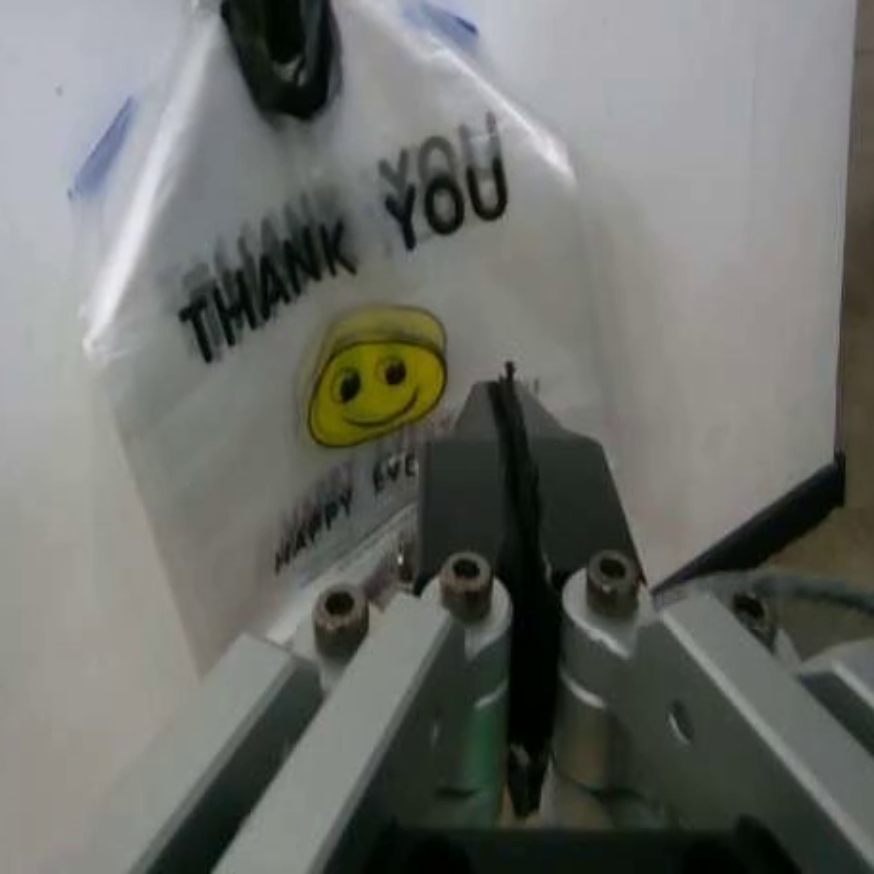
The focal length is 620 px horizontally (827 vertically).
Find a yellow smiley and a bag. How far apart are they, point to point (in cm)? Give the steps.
Yellow smiley: at (379, 381), depth ≈ 45.0 cm
Bag: at (327, 261), depth ≈ 41.9 cm
Offset across the image ≈ 6.7 cm
Depth offset = 45.0 - 41.9 = 3.1 cm
Straight-line distance = √(offset across the image² + depth offset²) = √(6.7² + 3.1²) = 7.4 cm
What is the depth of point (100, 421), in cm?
41.4
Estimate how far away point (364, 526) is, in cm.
47.4
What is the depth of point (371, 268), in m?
0.423
